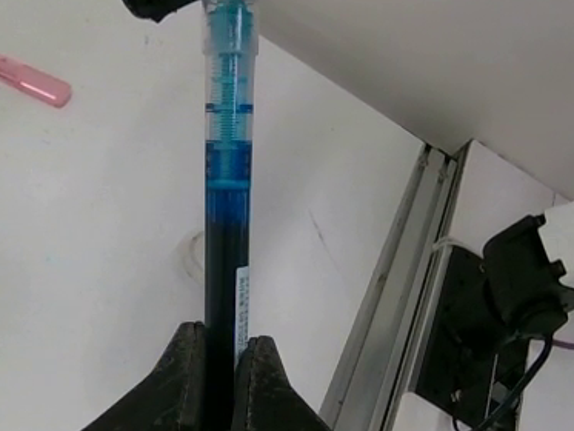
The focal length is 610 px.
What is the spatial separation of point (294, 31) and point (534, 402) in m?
0.521

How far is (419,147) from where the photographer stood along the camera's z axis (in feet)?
2.517

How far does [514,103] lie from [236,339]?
71.4 centimetres

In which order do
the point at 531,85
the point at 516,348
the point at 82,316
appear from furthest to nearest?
the point at 531,85, the point at 516,348, the point at 82,316

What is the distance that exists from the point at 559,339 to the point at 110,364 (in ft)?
1.580

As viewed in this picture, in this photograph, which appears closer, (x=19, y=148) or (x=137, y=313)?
(x=137, y=313)

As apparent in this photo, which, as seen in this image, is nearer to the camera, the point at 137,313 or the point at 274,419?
the point at 274,419

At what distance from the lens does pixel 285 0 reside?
0.784 metres

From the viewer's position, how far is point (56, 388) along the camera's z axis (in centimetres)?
41.6

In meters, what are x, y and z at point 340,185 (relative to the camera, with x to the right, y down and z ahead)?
(0.058, -0.031, 0.667)

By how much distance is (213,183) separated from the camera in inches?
4.90

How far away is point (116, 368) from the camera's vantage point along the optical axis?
44.4 centimetres

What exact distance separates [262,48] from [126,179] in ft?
0.926

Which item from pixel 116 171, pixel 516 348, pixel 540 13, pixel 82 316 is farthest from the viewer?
pixel 540 13

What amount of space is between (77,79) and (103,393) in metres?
0.322

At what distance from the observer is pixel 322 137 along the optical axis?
699 millimetres

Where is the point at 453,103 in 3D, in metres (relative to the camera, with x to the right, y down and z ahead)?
(0.209, -0.139, 0.792)

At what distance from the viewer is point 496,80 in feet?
2.470

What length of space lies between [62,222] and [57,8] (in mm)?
270

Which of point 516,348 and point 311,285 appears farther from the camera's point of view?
point 516,348

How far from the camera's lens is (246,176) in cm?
12.2

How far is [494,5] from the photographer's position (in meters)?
0.699

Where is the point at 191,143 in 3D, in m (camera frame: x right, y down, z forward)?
(-0.096, -0.070, 0.610)
